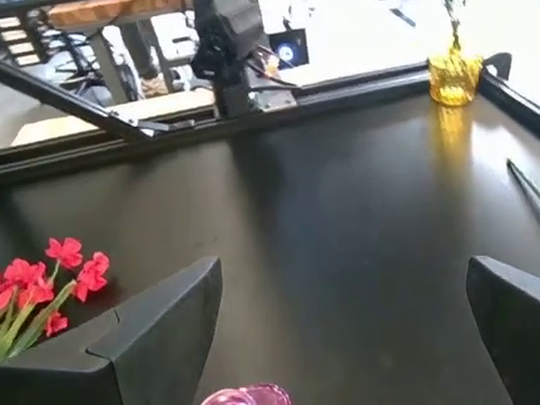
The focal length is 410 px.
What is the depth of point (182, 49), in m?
2.965
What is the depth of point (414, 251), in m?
0.382
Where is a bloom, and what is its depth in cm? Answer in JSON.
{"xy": [65, 251], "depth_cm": 39.6}
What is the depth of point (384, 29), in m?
3.243
